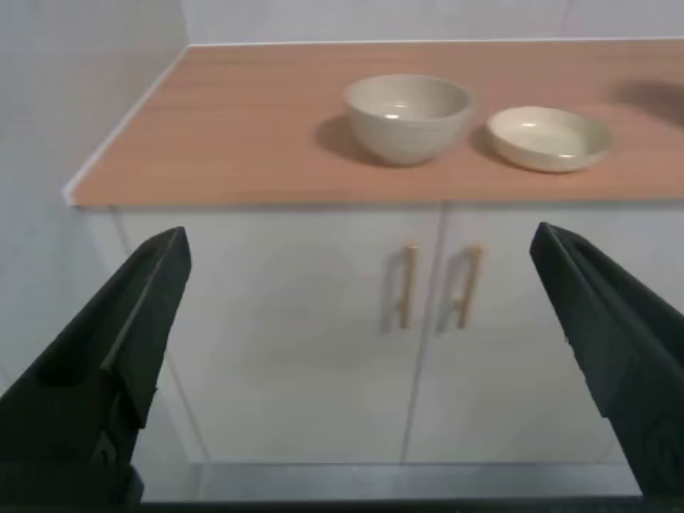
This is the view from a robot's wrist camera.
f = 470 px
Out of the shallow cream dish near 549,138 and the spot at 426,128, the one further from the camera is the shallow cream dish near 549,138.
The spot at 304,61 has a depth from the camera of 756 mm.
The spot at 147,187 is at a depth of 457 mm.
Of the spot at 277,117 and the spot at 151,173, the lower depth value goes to the spot at 151,173.
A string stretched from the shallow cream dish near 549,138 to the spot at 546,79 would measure 211 mm.
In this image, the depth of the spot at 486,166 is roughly 501 mm.
